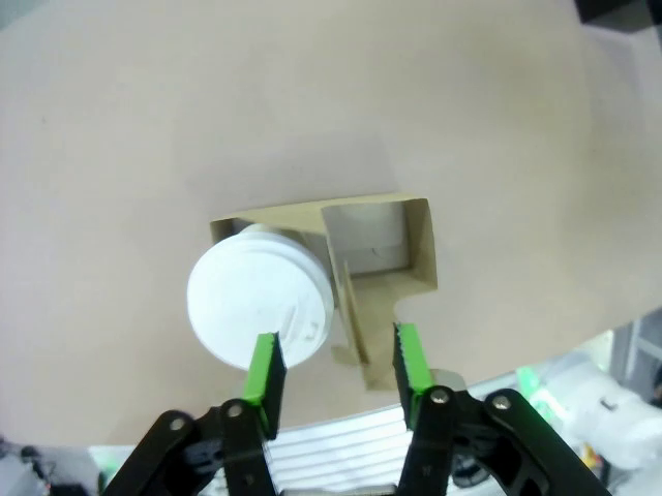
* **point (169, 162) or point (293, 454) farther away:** Point (293, 454).
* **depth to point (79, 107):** 34.1 cm.
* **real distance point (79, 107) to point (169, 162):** 14.2 cm.
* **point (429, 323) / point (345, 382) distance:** 11.9 cm.
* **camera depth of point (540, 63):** 36.7 cm.
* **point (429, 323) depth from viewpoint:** 41.5 cm.
